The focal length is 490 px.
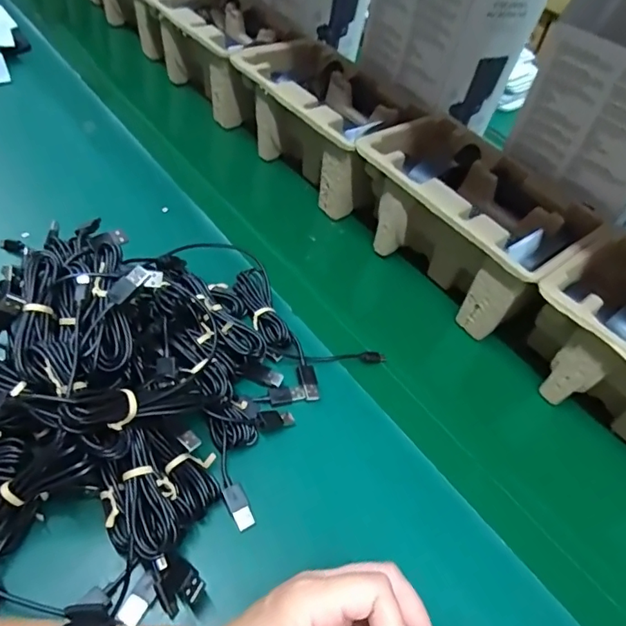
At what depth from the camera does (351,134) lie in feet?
1.761

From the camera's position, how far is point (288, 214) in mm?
641

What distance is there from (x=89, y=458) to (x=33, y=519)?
7.0cm

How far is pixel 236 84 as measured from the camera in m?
0.620

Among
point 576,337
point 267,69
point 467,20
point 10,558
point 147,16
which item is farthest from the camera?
point 147,16

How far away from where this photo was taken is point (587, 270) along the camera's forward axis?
461mm

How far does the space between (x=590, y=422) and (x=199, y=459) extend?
14.52 inches

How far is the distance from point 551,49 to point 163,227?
0.528 meters

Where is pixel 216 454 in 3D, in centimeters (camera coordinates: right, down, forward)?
(-7.1, 10.4, 35.8)

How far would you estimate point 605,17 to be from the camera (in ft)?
1.602

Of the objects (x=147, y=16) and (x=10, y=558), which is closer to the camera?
(x=10, y=558)

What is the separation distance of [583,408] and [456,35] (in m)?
0.408

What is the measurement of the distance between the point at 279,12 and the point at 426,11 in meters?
0.246

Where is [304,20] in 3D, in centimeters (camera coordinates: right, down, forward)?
(-1.2, -42.2, 70.4)

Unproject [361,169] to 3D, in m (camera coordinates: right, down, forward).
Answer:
(0.052, -0.153, 0.522)

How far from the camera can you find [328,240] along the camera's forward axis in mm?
600

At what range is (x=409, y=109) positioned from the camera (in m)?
0.585

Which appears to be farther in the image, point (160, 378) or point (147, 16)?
point (147, 16)

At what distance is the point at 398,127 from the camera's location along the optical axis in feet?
1.732

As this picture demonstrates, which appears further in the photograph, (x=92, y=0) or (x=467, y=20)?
(x=92, y=0)

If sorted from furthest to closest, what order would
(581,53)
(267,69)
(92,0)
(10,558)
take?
1. (92,0)
2. (267,69)
3. (581,53)
4. (10,558)

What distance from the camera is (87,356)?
32.1cm

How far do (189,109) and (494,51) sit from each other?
46.5cm
